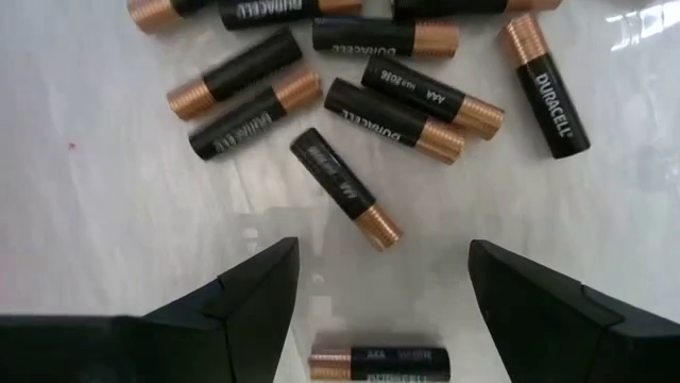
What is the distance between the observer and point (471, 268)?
104 mm

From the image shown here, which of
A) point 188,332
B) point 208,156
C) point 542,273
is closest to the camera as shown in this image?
point 188,332

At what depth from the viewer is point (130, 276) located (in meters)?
0.115

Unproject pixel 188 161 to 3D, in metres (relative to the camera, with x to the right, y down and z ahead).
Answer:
(-0.051, -0.011, 0.113)

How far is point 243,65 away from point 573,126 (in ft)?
0.320

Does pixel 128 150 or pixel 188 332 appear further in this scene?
pixel 128 150

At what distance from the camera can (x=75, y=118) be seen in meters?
0.114

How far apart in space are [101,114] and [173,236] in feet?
0.155

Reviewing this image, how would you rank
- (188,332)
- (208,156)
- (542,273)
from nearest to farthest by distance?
(188,332) → (542,273) → (208,156)

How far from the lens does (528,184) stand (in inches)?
4.28

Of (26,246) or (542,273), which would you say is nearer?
(542,273)

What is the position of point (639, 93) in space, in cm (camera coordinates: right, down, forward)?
(9.2, -3.2, 10.6)

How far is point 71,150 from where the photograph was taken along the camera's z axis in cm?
11.4

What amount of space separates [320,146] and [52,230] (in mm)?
97

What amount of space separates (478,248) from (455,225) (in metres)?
0.014

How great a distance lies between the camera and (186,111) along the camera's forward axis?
10.5 centimetres

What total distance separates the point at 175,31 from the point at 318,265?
0.292 ft

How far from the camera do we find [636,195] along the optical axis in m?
0.108

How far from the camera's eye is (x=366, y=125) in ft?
0.344

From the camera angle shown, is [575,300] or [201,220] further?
[201,220]

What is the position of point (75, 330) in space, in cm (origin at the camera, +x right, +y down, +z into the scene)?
(-2.8, 1.4, 3.6)

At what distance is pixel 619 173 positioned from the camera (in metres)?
0.107
